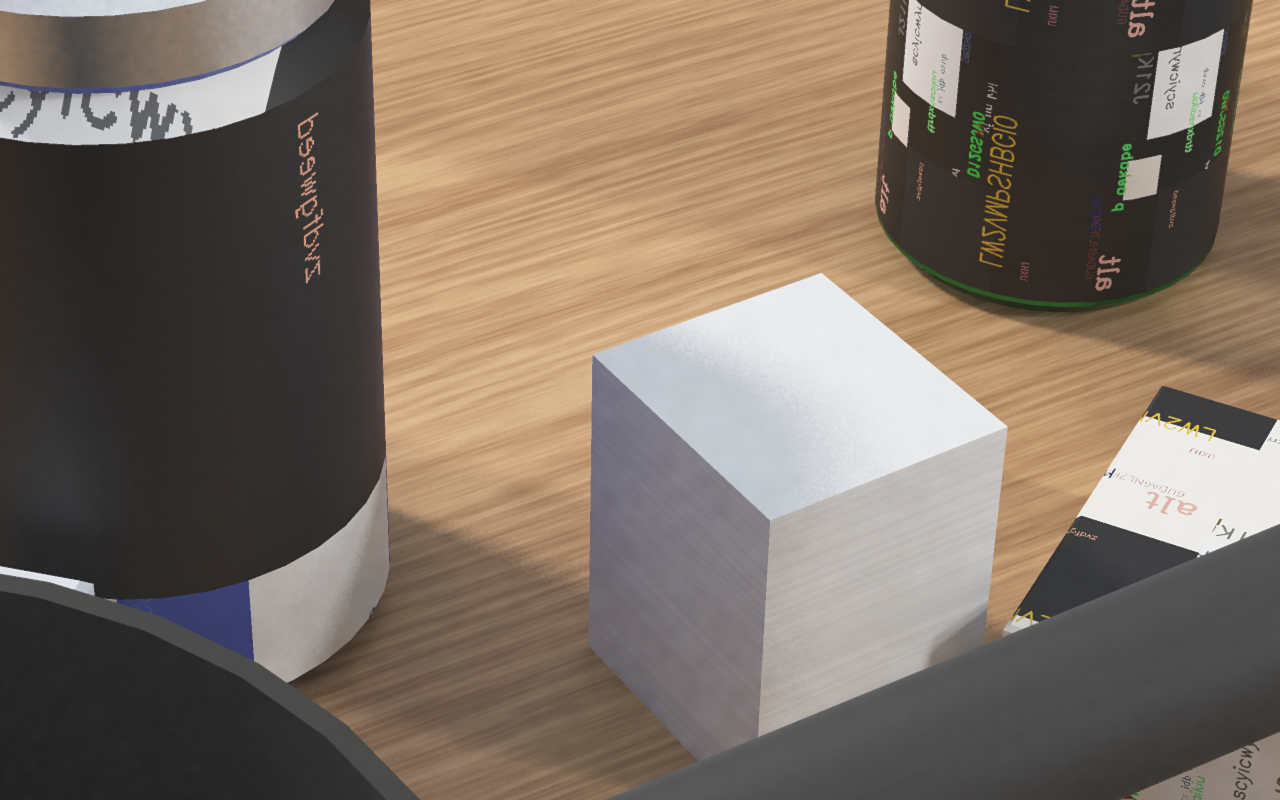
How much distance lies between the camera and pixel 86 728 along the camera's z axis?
0.378 meters

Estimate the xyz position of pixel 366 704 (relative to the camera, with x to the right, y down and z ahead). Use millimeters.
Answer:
(-43, 48, 497)

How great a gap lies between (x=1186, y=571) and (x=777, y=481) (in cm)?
10.6

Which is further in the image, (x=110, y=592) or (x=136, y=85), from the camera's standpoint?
(x=110, y=592)

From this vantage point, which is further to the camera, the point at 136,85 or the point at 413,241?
the point at 413,241

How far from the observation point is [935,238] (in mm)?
586

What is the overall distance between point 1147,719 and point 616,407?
0.481ft

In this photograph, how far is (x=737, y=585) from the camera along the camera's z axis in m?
0.458

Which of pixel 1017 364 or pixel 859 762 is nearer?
pixel 859 762

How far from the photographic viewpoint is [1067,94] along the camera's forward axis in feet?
1.825

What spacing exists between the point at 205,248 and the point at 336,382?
0.039 metres

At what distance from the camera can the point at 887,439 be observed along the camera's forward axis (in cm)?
45.9

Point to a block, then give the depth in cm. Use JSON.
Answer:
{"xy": [783, 513], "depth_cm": 44.5}

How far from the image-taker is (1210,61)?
562 millimetres

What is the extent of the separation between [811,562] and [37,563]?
0.116m

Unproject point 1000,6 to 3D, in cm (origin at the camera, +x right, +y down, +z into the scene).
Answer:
(6.3, -6.9, 55.0)

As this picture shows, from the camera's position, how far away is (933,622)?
0.477 m

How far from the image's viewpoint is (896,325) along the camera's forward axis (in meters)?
0.584
